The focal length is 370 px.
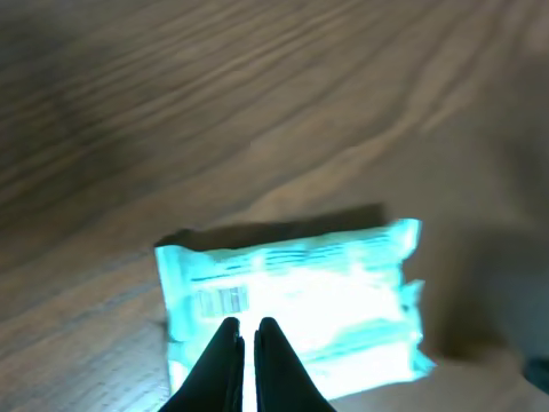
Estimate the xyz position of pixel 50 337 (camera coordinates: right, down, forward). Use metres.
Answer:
(-0.094, 0.055, 0.148)

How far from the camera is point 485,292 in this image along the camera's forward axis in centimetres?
23.8

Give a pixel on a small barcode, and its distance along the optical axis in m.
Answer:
[225, 300], 0.157 m

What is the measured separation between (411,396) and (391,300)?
2.67 inches

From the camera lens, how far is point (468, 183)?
24.2cm

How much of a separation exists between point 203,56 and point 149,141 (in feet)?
0.171

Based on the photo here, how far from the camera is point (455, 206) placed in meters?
0.236

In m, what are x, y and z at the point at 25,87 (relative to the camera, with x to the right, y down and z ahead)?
(-0.109, -0.052, 0.153)

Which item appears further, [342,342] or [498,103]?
[498,103]

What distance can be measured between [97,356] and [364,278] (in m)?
0.125

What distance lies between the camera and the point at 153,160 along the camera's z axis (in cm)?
17.1

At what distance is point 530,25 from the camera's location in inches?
10.93

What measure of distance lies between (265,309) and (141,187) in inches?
3.11

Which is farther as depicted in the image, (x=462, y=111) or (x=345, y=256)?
(x=462, y=111)

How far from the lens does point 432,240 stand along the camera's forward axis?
227 mm

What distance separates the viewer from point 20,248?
0.147 meters

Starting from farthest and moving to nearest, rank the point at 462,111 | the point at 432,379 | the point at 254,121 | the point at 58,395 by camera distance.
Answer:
the point at 462,111, the point at 432,379, the point at 254,121, the point at 58,395

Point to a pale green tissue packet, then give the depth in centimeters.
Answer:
(300,302), 16.7 centimeters

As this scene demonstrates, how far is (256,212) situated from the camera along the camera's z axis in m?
0.188
